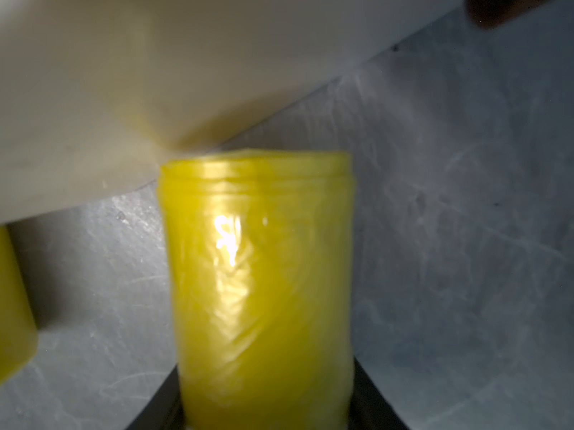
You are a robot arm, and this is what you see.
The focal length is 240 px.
camera to the spot at 139,305 distance pls
Use centimeters. Round it.
10 cm.

Of the spot at 459,18 and the spot at 378,364, which has the smaller depth?
The spot at 459,18.

What's the z-distance of the spot at 460,288 from the camera (centimeters)? Round it.
10 cm.

